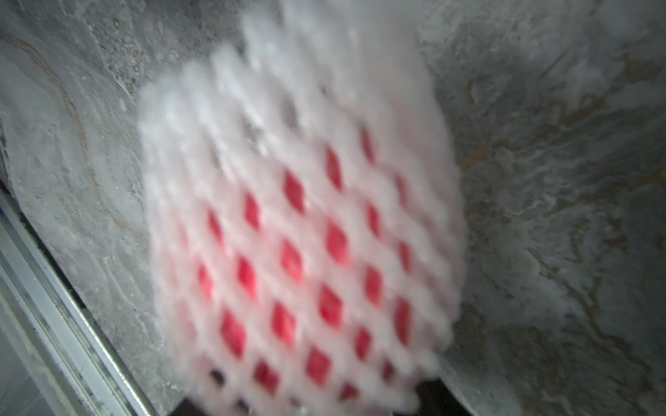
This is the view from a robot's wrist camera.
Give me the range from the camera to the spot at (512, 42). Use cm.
8 cm

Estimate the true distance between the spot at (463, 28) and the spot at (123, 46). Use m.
0.17 m

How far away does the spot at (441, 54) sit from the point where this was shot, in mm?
90 mm

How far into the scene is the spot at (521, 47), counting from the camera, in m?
0.08 m

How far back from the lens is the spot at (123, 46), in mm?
129 mm

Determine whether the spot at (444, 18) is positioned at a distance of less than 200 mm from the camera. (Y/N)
Y

